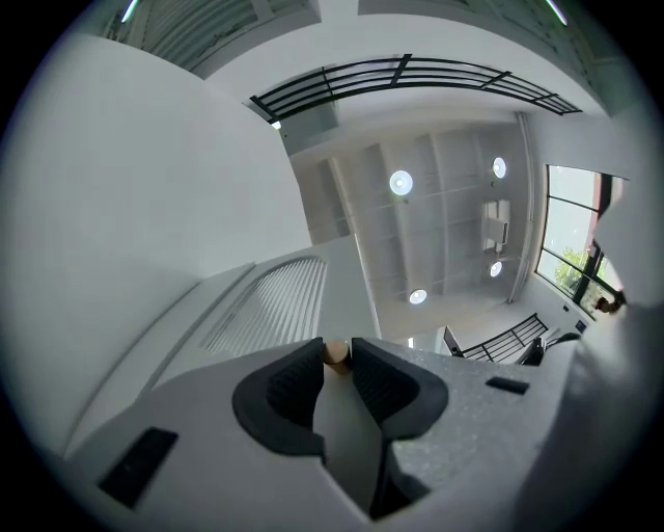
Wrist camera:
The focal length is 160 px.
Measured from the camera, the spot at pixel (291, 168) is 1.85 metres away.
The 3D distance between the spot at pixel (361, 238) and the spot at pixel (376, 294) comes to 2.09 metres.
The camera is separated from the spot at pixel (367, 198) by 4.07 metres.
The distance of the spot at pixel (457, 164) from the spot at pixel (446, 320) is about 5.05 metres.
